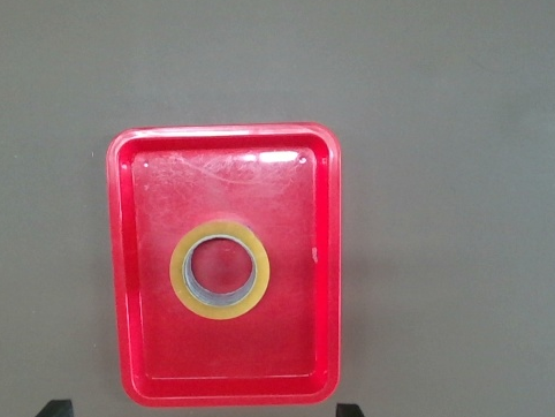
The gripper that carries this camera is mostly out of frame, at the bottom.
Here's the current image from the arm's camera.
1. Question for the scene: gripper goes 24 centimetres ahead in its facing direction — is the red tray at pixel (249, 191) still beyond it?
yes
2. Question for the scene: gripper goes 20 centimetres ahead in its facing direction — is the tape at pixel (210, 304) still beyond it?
yes
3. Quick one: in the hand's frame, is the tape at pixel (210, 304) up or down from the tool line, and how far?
The gripper's vertical error to the tape at pixel (210, 304), expressed in its own frame, is 3.9 centimetres down.
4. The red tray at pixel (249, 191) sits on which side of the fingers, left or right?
Right, judging by the image.
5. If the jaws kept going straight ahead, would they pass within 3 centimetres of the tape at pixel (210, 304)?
no
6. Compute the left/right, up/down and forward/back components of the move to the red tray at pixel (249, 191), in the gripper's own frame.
It's 2.8 centimetres right, 8.8 centimetres up and 38.4 centimetres forward.
